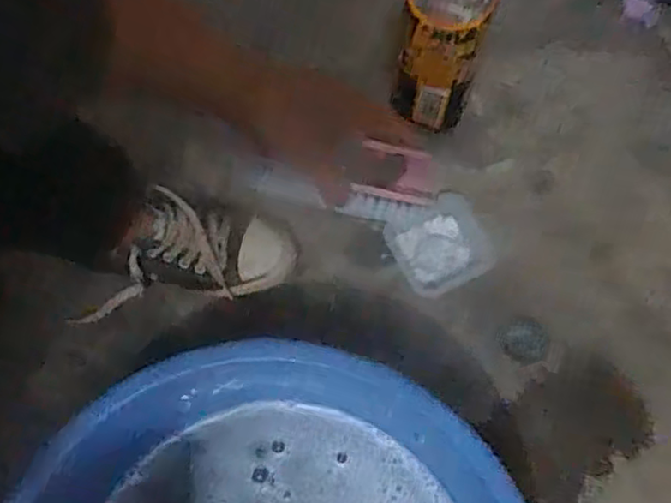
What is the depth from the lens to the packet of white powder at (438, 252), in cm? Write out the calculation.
Opposite edges: (397, 268), (480, 223)
Physical size across the line of sight ≈ 9.3 cm
Size in the image = √((480 - 397)² + (268 - 223)²) = 94 px
Focal length ≈ 680 px
Distance from the camera = focal length × physical size / size in the image = 680 × 9.3 / 94 = 67.3 cm
